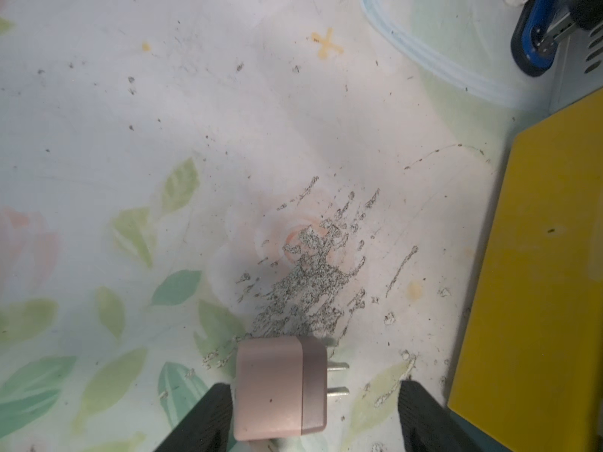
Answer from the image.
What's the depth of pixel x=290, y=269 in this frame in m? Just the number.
0.155
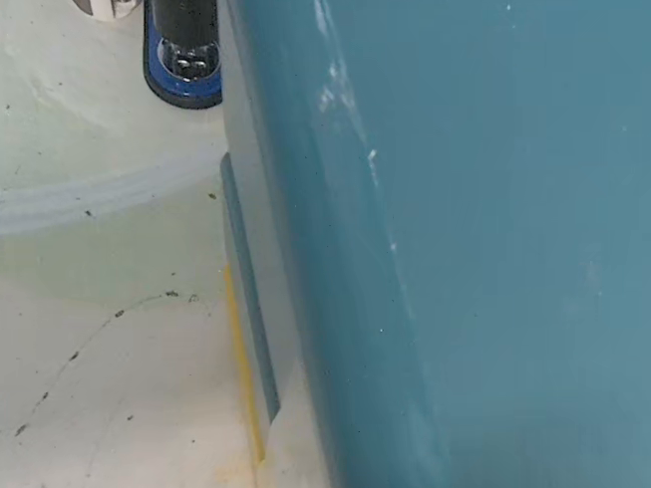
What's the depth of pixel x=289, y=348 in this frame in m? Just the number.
0.109
